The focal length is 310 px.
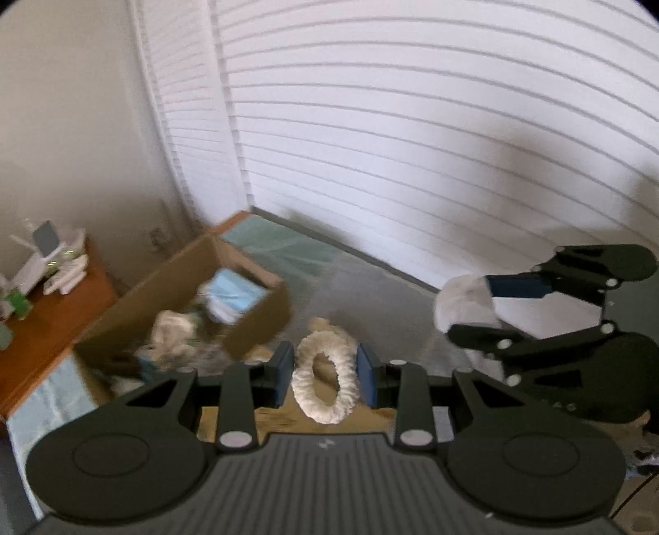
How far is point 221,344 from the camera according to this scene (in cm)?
25.8

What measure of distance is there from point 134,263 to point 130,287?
89mm

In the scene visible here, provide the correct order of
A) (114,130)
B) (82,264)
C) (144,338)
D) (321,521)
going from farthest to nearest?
(114,130) > (82,264) > (144,338) > (321,521)

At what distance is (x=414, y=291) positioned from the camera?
13.98 inches

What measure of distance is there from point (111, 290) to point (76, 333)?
116 mm

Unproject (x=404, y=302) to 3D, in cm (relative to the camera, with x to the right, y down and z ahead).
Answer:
(8.9, 2.9, 34.3)

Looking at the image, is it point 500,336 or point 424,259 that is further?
point 424,259

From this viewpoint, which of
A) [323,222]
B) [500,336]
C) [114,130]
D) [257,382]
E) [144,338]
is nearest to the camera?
[257,382]

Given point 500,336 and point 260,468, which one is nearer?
point 260,468

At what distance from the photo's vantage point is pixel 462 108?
0.216m

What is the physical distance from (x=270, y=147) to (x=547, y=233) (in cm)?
37.3

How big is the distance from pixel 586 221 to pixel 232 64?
1.551ft

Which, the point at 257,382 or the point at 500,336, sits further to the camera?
the point at 500,336

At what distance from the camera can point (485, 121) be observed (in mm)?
210

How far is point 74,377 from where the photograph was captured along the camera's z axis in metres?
0.292

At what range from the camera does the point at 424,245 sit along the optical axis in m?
0.344

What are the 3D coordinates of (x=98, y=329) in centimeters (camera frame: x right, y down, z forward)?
(-25.5, 5.9, 27.1)

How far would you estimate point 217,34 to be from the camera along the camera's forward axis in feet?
1.074

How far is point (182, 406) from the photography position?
72 mm

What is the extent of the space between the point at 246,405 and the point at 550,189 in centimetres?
27.0

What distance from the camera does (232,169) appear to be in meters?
0.509

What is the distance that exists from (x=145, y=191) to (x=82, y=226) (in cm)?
23.0

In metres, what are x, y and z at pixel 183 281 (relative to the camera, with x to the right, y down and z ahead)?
(-0.174, 0.006, 0.348)
